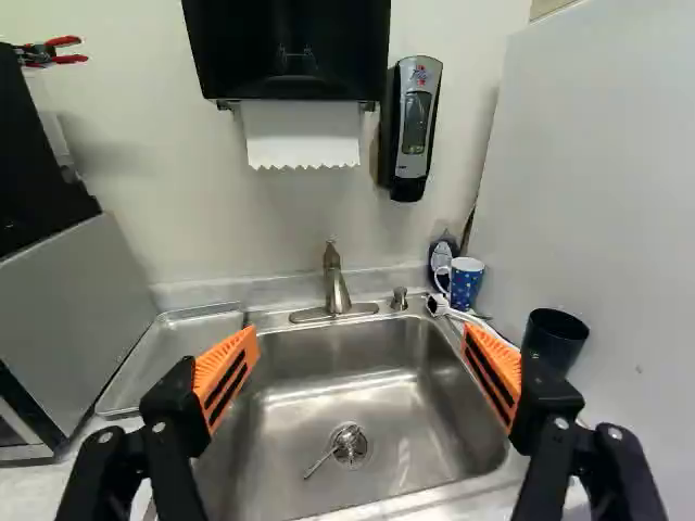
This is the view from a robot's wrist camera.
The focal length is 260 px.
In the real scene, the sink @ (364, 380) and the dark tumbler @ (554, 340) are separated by 510 mm, point to point.
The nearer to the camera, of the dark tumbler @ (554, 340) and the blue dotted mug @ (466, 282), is the dark tumbler.
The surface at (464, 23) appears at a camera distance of 561 mm.
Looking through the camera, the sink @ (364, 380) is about 774 mm away.
